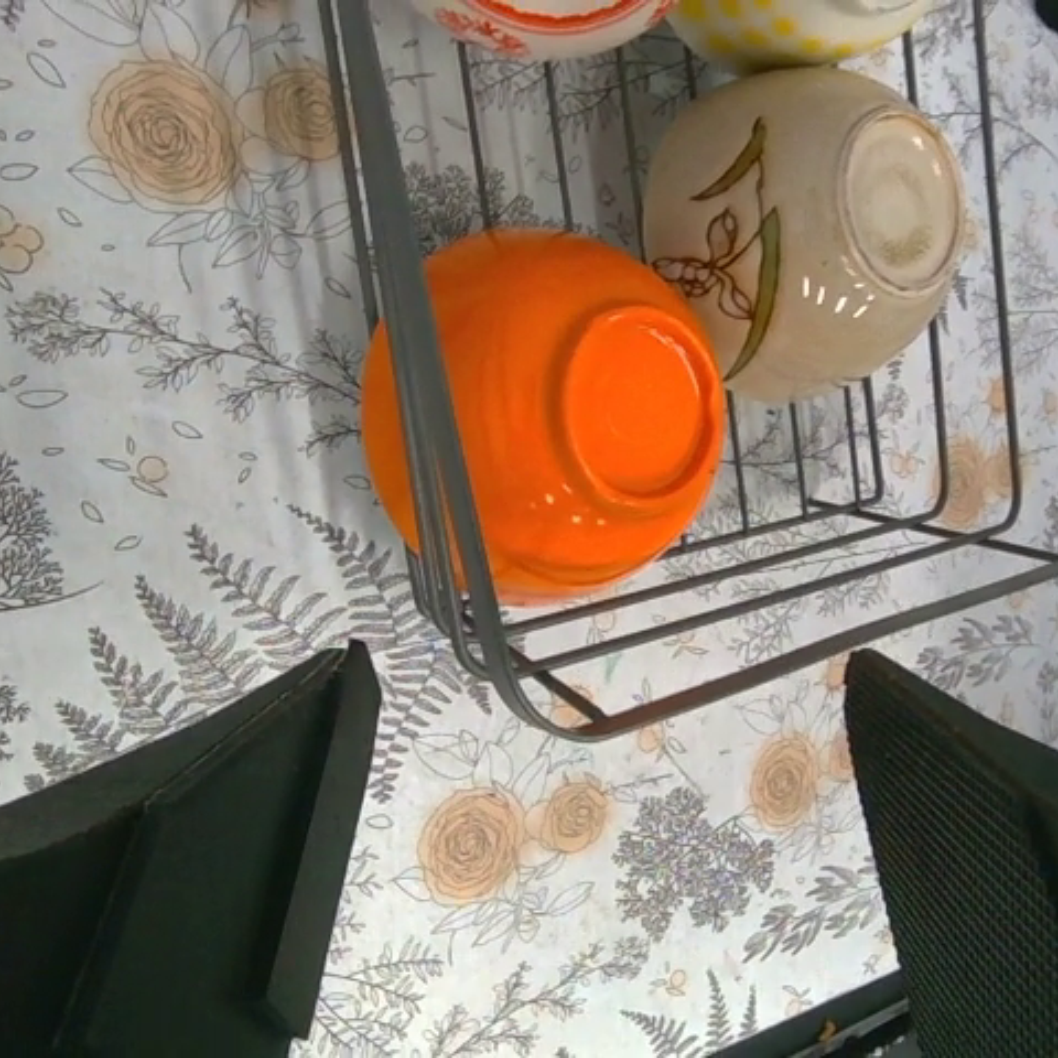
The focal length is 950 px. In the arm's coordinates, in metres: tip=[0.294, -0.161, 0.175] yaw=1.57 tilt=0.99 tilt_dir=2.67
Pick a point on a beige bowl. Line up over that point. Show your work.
Beige bowl: at (803, 181)
Going straight down, the gripper lands at: (294, 584)
Offset right in the picture ≈ 0.132 m
Offset up in the picture ≈ 0.124 m
Picture right, in the arm's axes = (cos(yaw), sin(yaw)) = (cos(1.57), sin(1.57)) = (0.001, 1.000)
Picture up, in the arm's axes = (-sin(yaw), cos(yaw)) = (-1.000, 0.001)
Move = offset right × picture right + offset up × picture up = 0.132 × (0.001, 1.000) + 0.124 × (-1.000, 0.001) = (-0.124, 0.132) m
Goal = tip + move = (0.294, -0.161) + (-0.124, 0.132) = (0.170, -0.029) m
Length of the move = √((-0.124)² + 0.132²) = 0.181 m
Lined up already (within 0.02 m)? 0.181 ≥ 0.02, so no
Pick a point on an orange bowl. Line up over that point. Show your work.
Orange bowl: at (569, 336)
Going straight down, the gripper lands at: (294, 584)
Offset right in the picture ≈ 0.049 m
Offset up in the picture ≈ 0.068 m
Picture right, in the arm's axes = (cos(yaw), sin(yaw)) = (cos(1.57), sin(1.57)) = (0.001, 1.000)
Picture up, in the arm's axes = (-sin(yaw), cos(yaw)) = (-1.000, 0.001)
Move = offset right × picture right + offset up × picture up = 0.049 × (0.001, 1.000) + 0.068 × (-1.000, 0.001) = (-0.068, 0.049) m
Goal = tip + move = (0.294, -0.161) + (-0.068, 0.049) = (0.226, -0.112) m
Length of the move = √((-0.068)² + 0.049²) = 0.084 m
Lined up already (within 0.02 m)? 0.084 ≥ 0.02, so no
